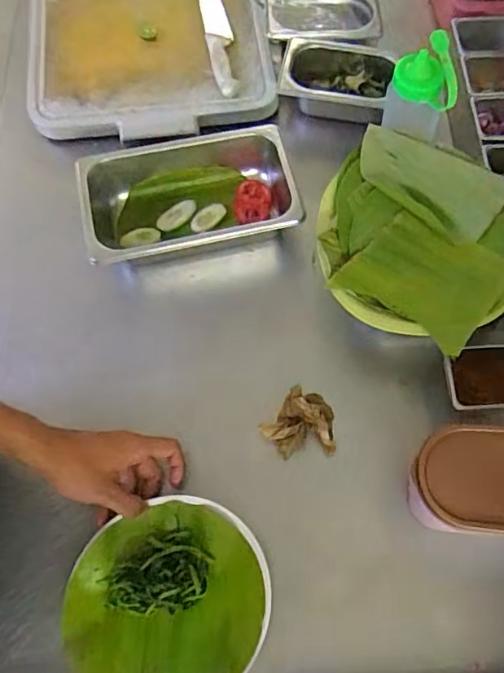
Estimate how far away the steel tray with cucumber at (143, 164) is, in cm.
70.6
